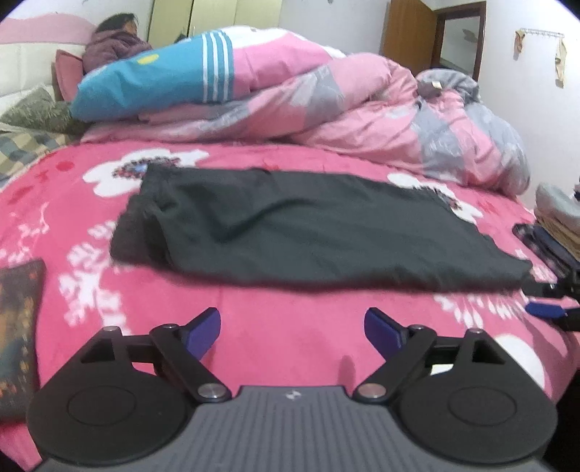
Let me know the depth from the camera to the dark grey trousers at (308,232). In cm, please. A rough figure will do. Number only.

26

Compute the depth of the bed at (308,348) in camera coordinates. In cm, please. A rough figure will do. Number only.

17

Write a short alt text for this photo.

Gripper facing dark trousers on a pink floral bed

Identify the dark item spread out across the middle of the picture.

It is a dark grey garment that looks like a pair of trousers.

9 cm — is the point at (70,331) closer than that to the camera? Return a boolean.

false

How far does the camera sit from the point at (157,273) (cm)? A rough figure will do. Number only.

21

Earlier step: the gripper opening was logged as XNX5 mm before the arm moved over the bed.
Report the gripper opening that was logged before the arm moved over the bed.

The gripper opening was logged as XNX5 mm.

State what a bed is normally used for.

Sleeping or resting

